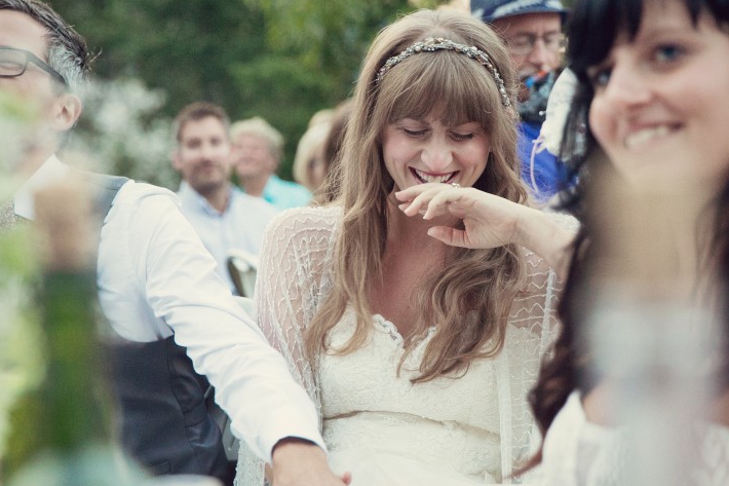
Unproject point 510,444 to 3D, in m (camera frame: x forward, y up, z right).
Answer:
(2.40, -0.49, 0.35)

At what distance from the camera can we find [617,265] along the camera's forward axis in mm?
1616

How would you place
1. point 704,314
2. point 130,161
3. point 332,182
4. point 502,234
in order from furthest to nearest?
point 130,161 > point 332,182 > point 502,234 > point 704,314

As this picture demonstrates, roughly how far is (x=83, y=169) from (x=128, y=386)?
1376 millimetres

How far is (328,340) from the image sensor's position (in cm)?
255

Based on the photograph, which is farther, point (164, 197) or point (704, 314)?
point (164, 197)

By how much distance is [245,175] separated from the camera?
829 cm

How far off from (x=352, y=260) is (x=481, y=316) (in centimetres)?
37

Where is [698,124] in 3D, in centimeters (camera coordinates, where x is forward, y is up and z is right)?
(133, 16, 45)

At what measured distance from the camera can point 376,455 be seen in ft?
7.47

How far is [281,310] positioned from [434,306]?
401 mm

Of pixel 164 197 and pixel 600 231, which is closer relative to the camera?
pixel 600 231

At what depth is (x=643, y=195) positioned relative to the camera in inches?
57.5

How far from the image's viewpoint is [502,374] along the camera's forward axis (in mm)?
2464

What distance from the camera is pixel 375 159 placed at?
2.65m

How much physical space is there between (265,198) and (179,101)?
41.1ft

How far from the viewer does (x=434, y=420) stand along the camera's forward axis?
245cm

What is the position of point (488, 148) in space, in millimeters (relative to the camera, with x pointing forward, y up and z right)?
(2597, 247, 324)

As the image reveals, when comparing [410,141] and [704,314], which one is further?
[410,141]

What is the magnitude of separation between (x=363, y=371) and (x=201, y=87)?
59.8 feet

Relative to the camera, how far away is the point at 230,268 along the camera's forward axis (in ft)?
14.2

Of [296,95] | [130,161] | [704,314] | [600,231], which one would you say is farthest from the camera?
[296,95]

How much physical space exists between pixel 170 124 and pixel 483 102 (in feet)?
58.5
